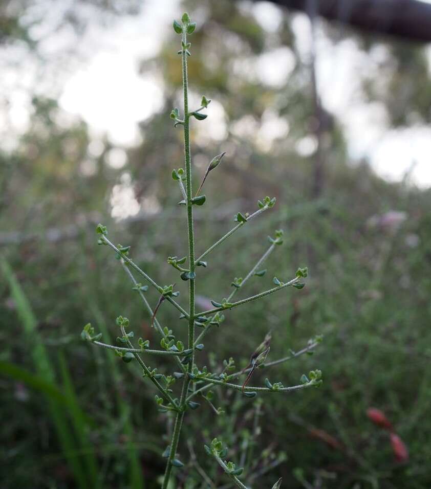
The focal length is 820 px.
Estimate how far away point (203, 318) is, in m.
0.32
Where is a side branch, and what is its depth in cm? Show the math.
Location: (260, 388)
Edges: (206, 381), (314, 385)
Size in the image = √((314 - 206)² + (385 - 381)²) = 108 px
Real size ≈ 4.1 cm
Depth = focal length × real size / size in the image = 820 × 4.1 / 108 = 31.1 cm
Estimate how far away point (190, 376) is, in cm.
32.0
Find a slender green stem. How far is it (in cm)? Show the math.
Location: (261, 366)
Edges: (186, 400), (318, 343)
Size in the image = √((318 - 186)² + (400 - 343)²) = 144 px
Real size ≈ 6.1 cm
Depth = focal length × real size / size in the image = 820 × 6.1 / 144 = 34.7 cm
